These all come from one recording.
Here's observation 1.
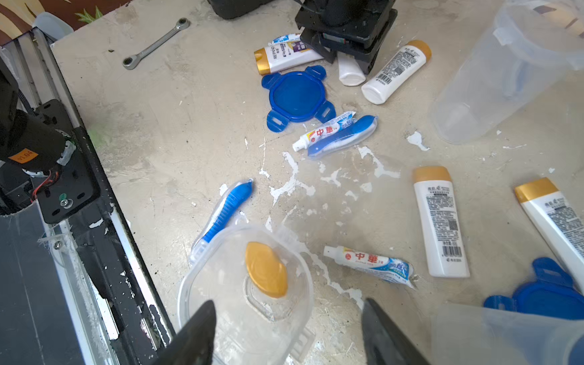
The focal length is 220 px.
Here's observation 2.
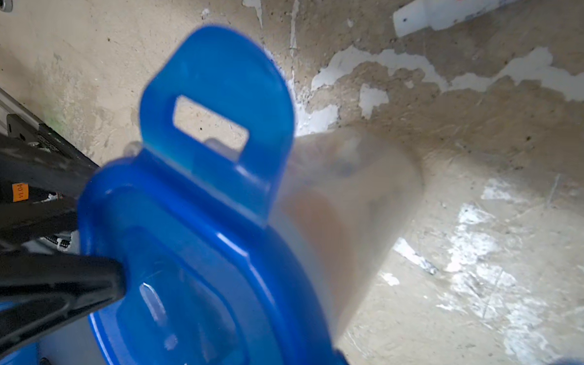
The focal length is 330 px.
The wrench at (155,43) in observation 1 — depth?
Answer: 0.403 metres
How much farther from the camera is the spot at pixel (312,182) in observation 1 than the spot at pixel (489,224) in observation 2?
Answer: 0.129 metres
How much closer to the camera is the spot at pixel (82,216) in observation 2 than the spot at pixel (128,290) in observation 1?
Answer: 0.182 metres
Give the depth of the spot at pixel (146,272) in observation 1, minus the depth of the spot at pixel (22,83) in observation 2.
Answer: -0.110 metres
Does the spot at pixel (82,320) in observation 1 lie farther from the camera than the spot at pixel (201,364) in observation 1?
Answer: Yes
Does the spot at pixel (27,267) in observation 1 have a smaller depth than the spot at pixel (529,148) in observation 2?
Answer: No
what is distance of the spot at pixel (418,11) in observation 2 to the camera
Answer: 0.160 metres
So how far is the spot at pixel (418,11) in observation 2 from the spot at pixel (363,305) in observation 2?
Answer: 0.151 metres
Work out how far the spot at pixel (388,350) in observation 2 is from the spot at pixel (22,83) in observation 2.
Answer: 0.484 metres
